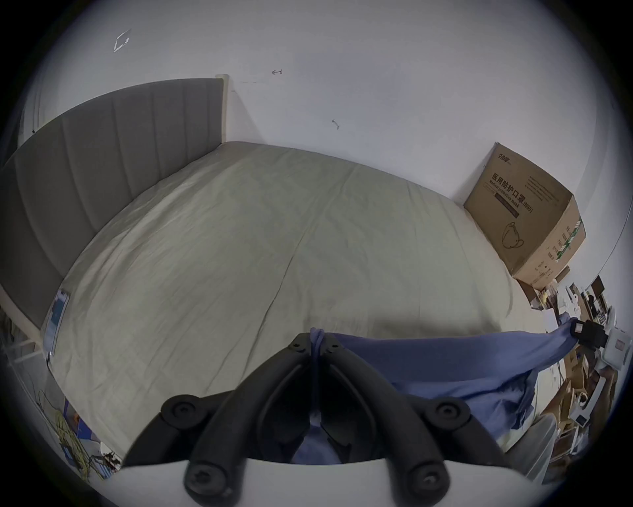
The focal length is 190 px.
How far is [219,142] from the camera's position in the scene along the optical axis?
2.535ft

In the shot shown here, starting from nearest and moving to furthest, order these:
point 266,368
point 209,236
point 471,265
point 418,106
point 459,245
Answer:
point 266,368, point 209,236, point 471,265, point 459,245, point 418,106

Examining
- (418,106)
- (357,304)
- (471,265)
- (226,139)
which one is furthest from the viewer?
(226,139)

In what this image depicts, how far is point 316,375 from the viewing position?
8.4 cm

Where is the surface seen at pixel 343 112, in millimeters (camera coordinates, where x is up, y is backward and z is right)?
(682, -729, 127)

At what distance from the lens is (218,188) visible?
0.47m

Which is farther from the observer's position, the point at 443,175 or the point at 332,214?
the point at 443,175

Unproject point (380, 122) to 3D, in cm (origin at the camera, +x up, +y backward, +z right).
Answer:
(64.4, -74.0, 31.1)

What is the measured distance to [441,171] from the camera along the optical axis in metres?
0.85

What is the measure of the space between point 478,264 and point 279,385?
73.0 centimetres

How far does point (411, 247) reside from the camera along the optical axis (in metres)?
0.46

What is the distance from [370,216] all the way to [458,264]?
312 mm

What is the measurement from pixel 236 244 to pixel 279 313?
16.3cm

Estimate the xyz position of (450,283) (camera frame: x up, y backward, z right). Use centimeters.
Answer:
(-7.4, -39.5, 33.8)

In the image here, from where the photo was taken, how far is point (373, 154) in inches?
33.98

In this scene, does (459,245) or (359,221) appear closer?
(359,221)

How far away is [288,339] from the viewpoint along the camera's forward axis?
9.57 inches

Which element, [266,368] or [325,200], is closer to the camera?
[266,368]

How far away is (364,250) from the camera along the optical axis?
1.337 ft

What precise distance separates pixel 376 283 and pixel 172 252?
0.40 m

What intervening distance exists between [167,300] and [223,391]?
16.6cm

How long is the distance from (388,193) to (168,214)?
0.74 m

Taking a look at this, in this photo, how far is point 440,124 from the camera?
0.67 metres
